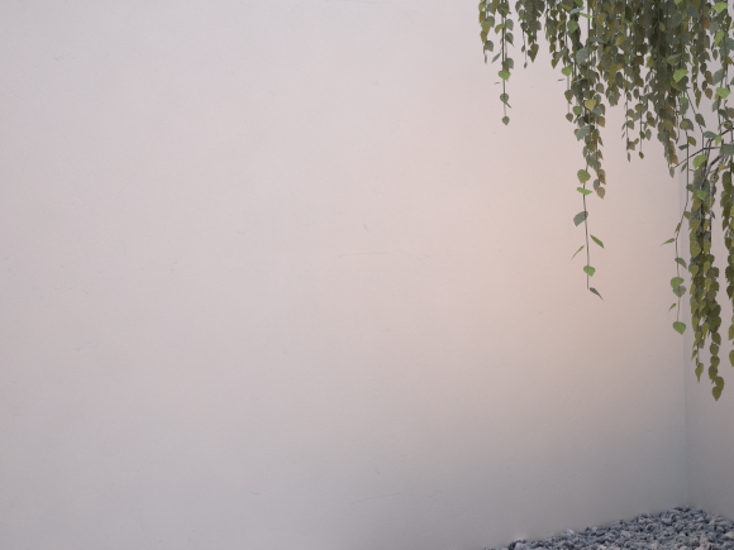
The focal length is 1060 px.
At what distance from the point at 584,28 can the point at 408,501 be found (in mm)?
1941

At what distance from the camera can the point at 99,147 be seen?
3.77 meters

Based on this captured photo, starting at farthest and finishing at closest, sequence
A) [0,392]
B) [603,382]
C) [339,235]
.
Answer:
[603,382] → [339,235] → [0,392]

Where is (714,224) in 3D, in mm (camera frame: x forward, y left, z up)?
(4152, -1336, 217)

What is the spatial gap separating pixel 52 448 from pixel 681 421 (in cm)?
229

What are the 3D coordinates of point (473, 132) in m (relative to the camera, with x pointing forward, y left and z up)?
(4.12, -0.37, 0.54)

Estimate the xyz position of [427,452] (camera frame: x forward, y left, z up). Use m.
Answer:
(4.07, -0.22, -0.65)

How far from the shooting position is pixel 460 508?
13.5 ft

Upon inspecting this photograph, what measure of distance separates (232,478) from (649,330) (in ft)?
5.51

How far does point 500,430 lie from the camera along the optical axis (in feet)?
13.6

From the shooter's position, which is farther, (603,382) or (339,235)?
(603,382)

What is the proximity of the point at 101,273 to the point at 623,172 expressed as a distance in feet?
6.22

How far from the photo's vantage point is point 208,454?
3.85m

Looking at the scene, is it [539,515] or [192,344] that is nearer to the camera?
[192,344]

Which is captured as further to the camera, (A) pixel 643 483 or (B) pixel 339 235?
(A) pixel 643 483

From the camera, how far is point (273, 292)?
3912mm

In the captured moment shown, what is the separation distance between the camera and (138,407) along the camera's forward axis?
12.4 feet

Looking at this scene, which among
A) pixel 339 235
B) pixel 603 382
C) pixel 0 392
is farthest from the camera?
pixel 603 382

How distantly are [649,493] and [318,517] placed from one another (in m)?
1.36

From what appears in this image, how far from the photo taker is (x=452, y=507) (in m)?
4.10

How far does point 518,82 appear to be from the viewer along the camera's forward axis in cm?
417

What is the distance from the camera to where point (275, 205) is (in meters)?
3.91

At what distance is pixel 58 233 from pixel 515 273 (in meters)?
1.49
